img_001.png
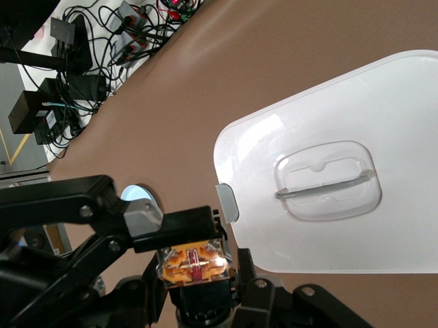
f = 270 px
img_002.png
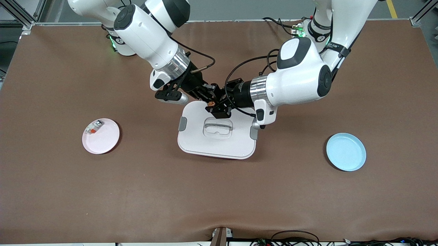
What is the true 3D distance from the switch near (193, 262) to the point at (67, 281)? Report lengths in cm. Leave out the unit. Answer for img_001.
5.5

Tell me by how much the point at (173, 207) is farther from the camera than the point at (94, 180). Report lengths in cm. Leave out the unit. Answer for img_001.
62.1

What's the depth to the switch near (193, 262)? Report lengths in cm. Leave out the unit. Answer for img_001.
12.0

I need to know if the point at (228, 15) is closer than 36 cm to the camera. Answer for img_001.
No

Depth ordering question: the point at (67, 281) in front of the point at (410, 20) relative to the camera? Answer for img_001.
Yes

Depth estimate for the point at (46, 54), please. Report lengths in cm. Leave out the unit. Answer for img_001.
108.7

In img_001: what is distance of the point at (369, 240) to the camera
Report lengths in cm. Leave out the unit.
31.6

